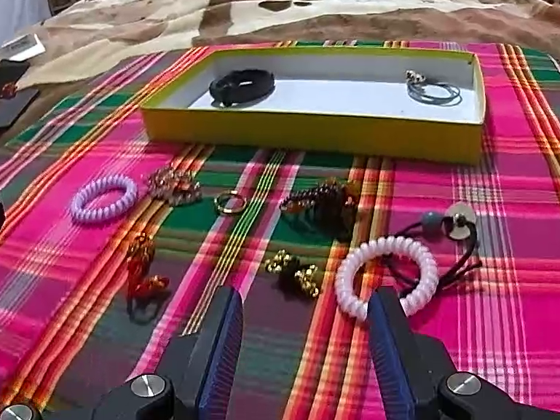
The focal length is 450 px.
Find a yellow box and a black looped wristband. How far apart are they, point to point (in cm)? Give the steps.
Yellow box: at (334, 98), depth ≈ 41.4 cm
Black looped wristband: at (237, 88), depth ≈ 41.8 cm
Difference in the image plane ≈ 9.2 cm
Depth difference = 41.8 - 41.4 = 0.4 cm
Distance = sqrt(difference in the image plane^2 + depth difference^2) = sqrt(9.2^2 + 0.4^2) = 9.2 cm
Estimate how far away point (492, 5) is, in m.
0.900
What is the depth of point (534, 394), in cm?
16.0
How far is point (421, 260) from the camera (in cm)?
22.1
